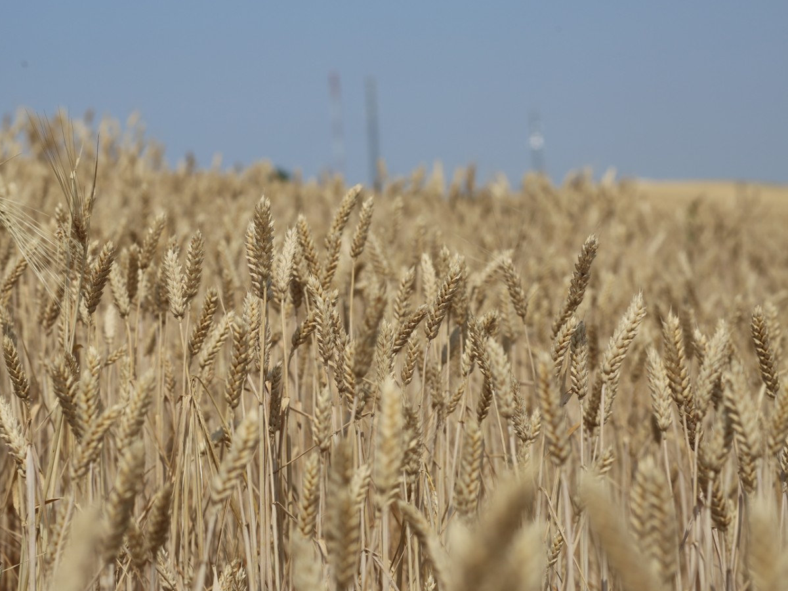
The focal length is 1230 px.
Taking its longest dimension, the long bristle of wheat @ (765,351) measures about 0.080 m.
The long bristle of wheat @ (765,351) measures 0.016 m across.
